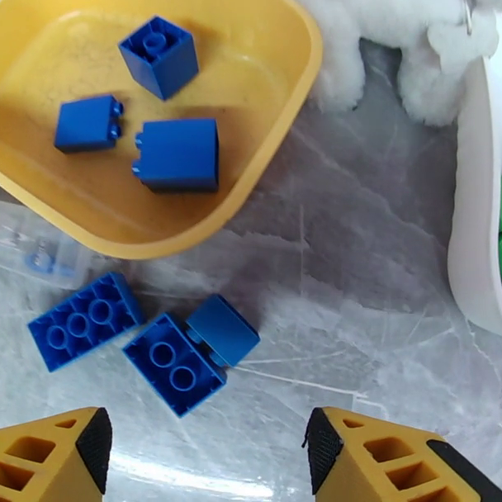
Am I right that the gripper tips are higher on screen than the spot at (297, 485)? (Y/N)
Y.

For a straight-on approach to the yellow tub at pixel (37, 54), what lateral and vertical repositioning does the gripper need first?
Left: 5.6 inches; up: 5.0 inches.

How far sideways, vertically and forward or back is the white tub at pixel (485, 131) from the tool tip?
Right: 5.9 inches; up: 3.3 inches; forward: 3.5 inches.

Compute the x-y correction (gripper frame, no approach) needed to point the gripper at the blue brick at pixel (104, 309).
Left: 2.3 inches; down: 1.0 inches.

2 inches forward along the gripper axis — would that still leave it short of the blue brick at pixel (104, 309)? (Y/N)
Y.

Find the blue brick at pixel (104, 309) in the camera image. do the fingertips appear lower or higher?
Lower.

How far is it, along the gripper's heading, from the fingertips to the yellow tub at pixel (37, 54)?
8.7 inches.

